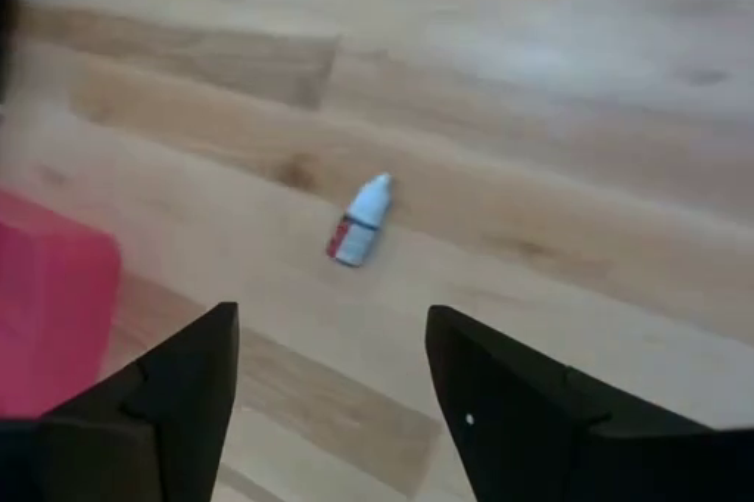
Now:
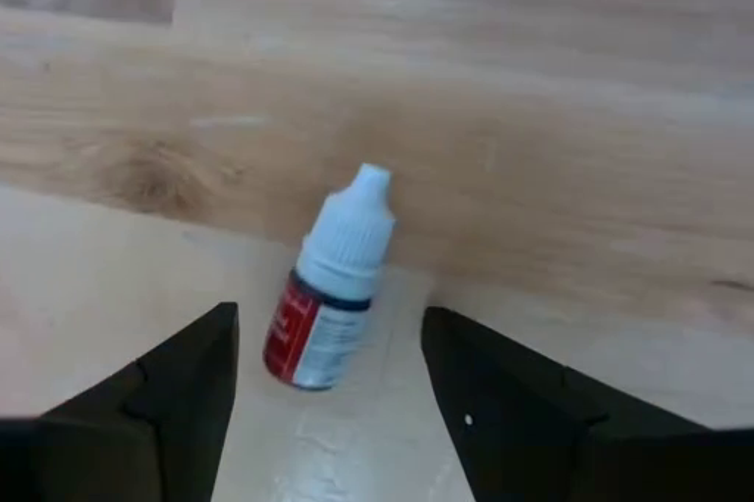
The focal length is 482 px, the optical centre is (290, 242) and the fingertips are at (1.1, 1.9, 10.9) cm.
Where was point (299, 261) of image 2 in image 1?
[348, 206]
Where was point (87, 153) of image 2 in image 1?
[269, 157]
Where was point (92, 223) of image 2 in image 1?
[264, 188]
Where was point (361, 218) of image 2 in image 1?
[378, 194]
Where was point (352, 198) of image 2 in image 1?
[375, 186]
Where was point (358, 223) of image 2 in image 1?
[376, 195]
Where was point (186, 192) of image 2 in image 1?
[308, 179]
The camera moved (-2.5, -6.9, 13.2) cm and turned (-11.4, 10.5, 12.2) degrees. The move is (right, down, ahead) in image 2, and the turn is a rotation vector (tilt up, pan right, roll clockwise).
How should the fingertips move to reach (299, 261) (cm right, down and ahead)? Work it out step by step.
Same point in image 1: (348, 206)
Lens distortion: small
Without the rotation = (348, 206) rotated by (11.4, -10.5, -12.2) degrees = (241, 105)
Shift in y = 105 − 261 = -156 px
Pixels from centre = 105 − 242 = -137 px
Depth = (focal length × move down − pixels from centre × move ahead) ÷ shift = (482 × (-6.9) − (-137) × 13.2) ÷ (-156) = (-3325.8 − (-1808.4)) ÷ (-156) = -1517.4 ÷ (-156) = 9.7 cm
Right of the camera = (x − centre x) × depth ÷ focal length = (299 − 290) × 9.7 ÷ 482 = 0.2 cm
Down from the camera = (y − centre y) × depth ÷ focal length = (261 − 242) × 9.7 ÷ 482 = 0.4 cm
Offset = (right, down, depth) − fingertips = (0.2, 0.4, 9.7) − (1.1, 1.9, 10.9) = (-0.9, -1.5, -1.2) cm
Would the fingertips close on that exact spot? maybe
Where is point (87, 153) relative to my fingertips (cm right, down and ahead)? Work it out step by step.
Same point in image 1: (269, 157)
Lens distortion: small
Without the rotation = (269, 157) rotated by (11.4, -10.5, -12.2) degrees = (145, 66)
Shift in y = 66 − 153 = -87 px
Pixels from centre = 66 − 242 = -176 px
Depth = (focal length × move down − pixels from centre × move ahead) ÷ shift = (482 × (-6.9) − (-176) × 13.2) ÷ (-87) = (-3325.8 − (-2323.2)) ÷ (-87) = -1002.6 ÷ (-87) = 11.5 cm
Right of the camera = (x − centre x) × depth ÷ focal length = (87 − 290) × 11.5 ÷ 482 = -4.8 cm
Down from the camera = (y − centre y) × depth ÷ focal length = (153 − 242) × 11.5 ÷ 482 = -2.1 cm
Offset = (right, down, depth) − fingertips = (-4.8, -2.1, 11.5) − (1.1, 1.9, 10.9) = (-5.9, -4.0, 0.6) cm
Would the fingertips close on that exact spot? no
